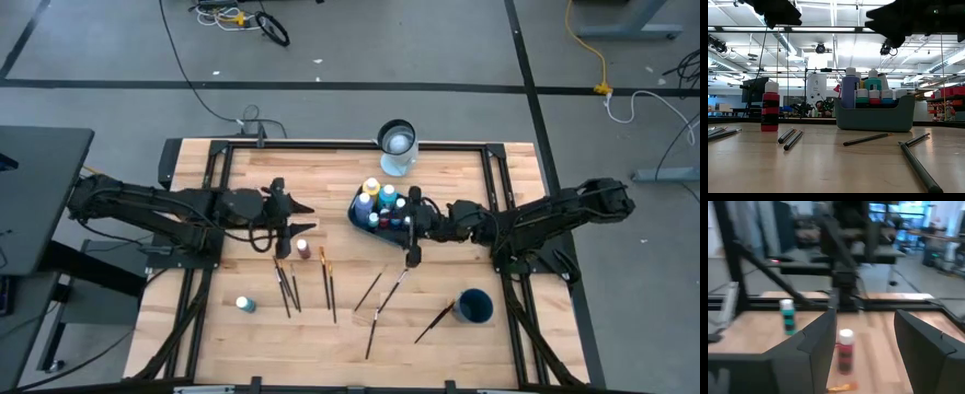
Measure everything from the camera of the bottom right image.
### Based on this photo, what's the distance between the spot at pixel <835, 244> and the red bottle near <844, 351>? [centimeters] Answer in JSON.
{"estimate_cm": 20.5}

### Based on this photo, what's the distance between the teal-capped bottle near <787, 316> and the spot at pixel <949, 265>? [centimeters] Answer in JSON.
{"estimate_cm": 482.8}

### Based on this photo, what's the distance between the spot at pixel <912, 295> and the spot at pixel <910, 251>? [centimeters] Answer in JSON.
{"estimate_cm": 511.5}

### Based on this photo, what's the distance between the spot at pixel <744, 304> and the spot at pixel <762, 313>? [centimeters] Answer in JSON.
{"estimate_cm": 7.1}

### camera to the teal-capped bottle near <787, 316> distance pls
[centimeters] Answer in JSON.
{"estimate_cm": 47.8}

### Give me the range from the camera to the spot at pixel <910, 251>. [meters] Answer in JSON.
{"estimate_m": 5.253}

